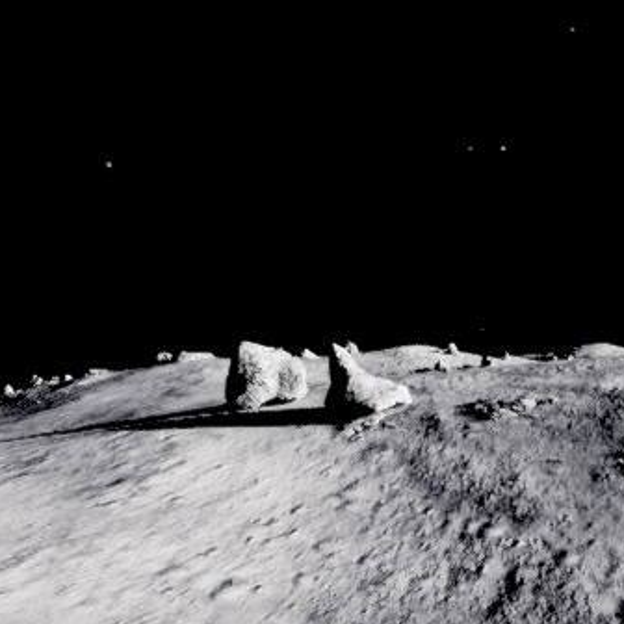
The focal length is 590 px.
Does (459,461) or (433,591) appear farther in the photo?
(459,461)

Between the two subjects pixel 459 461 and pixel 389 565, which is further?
pixel 459 461

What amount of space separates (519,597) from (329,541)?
32.9 ft

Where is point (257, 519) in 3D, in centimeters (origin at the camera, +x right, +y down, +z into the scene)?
(-270, 1085, 3027)

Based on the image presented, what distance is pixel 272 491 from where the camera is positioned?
34.1 m

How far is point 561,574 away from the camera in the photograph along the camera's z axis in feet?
66.8

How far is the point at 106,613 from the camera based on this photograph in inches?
842

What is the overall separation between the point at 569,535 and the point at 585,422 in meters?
15.7

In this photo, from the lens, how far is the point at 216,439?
150 feet

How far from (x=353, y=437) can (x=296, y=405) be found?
14.7m

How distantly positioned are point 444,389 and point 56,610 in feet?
130

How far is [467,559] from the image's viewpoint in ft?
76.5

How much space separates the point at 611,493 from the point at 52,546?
26518 millimetres

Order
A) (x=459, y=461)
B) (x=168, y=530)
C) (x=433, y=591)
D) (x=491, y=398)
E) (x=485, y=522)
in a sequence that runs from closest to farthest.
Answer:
(x=433, y=591) < (x=485, y=522) < (x=168, y=530) < (x=459, y=461) < (x=491, y=398)

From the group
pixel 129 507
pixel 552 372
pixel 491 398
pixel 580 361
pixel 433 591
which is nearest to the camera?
pixel 433 591

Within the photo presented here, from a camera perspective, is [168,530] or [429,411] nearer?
[168,530]

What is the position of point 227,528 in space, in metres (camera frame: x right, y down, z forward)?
(-4.05, 10.89, 29.26)

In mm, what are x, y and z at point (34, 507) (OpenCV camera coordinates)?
(-14314, 10647, 33004)

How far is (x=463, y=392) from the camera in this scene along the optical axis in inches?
2039

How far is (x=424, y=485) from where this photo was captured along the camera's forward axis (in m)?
32.4

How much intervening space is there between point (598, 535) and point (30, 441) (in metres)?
49.7

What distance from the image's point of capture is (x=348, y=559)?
24914 mm

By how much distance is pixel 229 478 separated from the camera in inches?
1447
